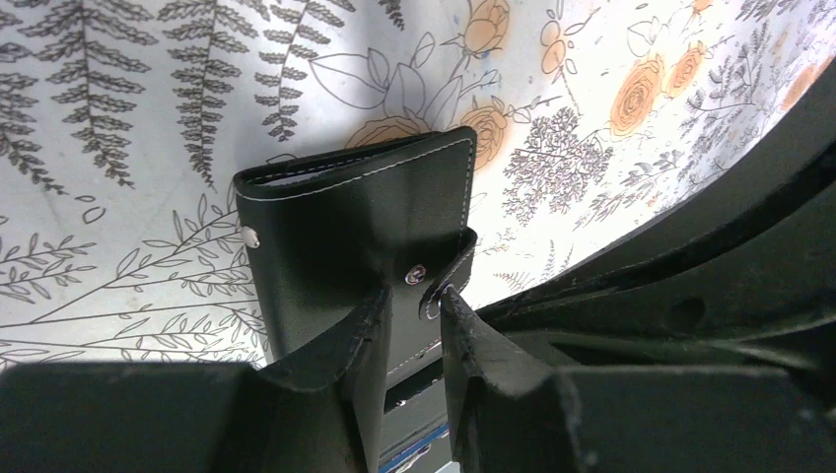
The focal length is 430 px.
1. Does reaching the wallet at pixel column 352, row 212 mean moving the hand left or right?
left
2. What is the distance between the camera and the wallet, in centimetres? Just the number.
12
